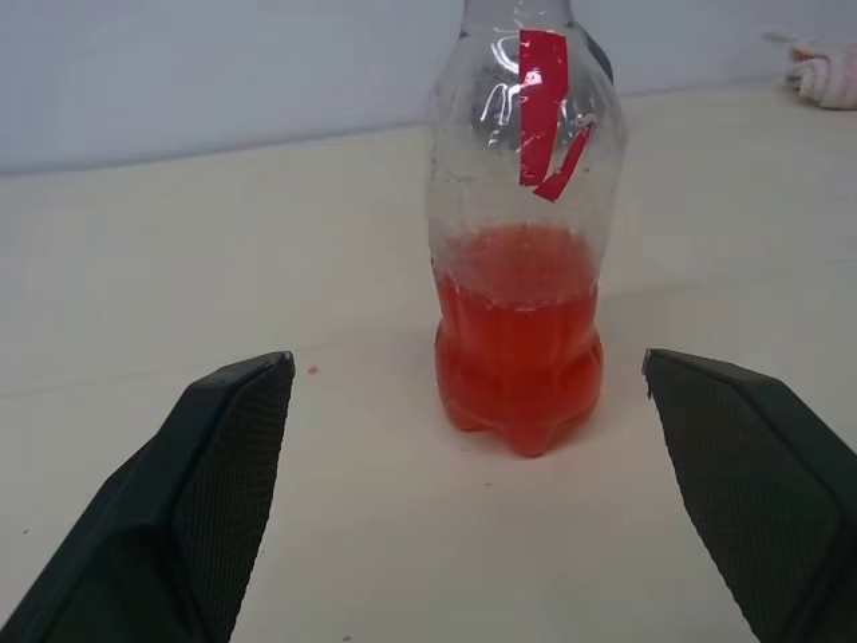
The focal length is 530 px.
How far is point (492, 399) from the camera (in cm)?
17.3
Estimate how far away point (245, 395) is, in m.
0.078
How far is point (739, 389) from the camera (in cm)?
7.5
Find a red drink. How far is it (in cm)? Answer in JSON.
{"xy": [516, 347], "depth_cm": 16.0}
